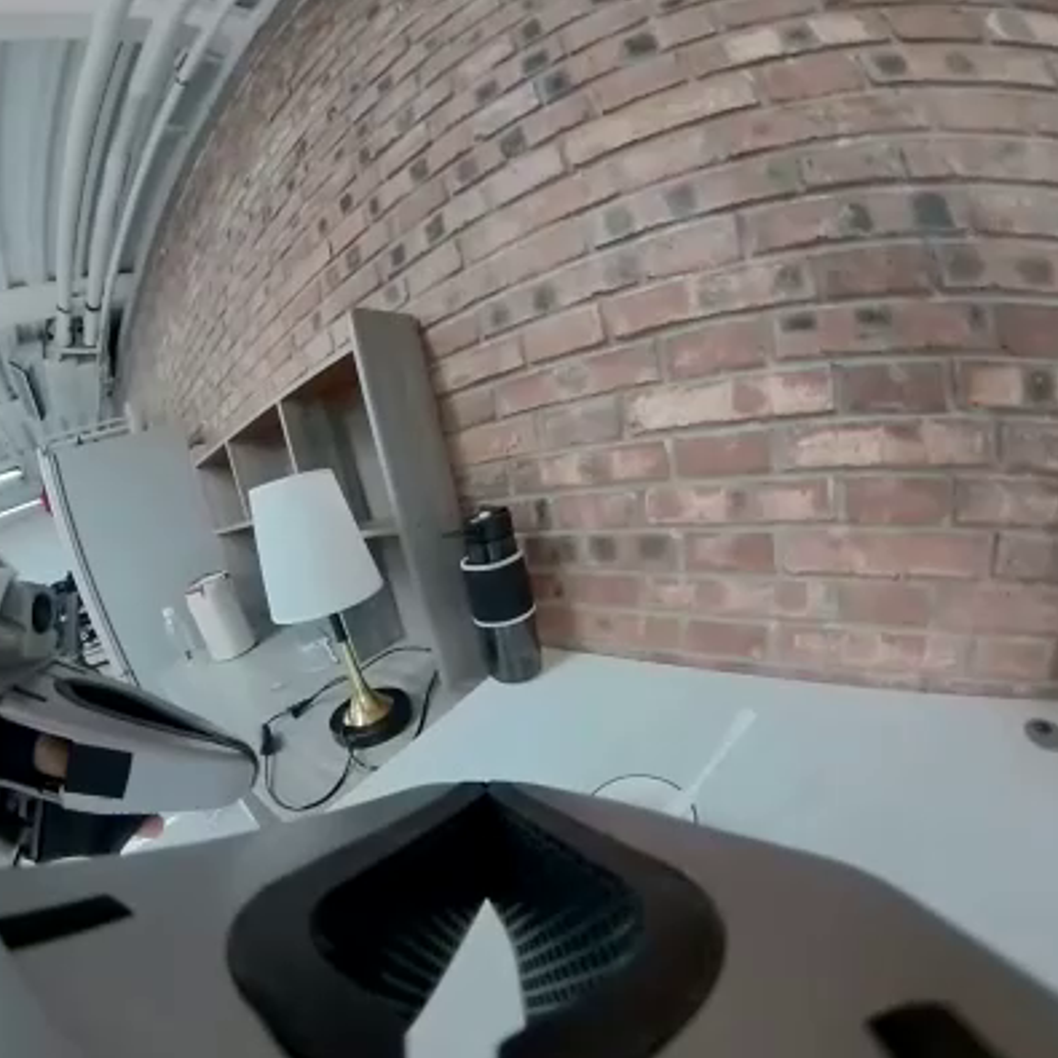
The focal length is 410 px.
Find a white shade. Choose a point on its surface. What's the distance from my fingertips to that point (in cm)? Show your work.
Where the fingertips would meet: pixel (460, 781), depth ≈ 10.7 cm
White shade: pixel (317, 566), depth ≈ 46.8 cm
Forward = object depth - fingertip depth = 46.8 - 10.7 = 36.1 cm
Right of the fingertips ≈ -19.5 cm
Down from the fingertips ≈ -8.2 cm
Total distance = √(forward² + right² + down²) = √(36.1² + (-19.5)² + (-8.2)²) = 41.8 cm
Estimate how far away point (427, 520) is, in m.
0.610
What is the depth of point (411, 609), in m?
0.843
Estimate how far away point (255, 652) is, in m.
0.996
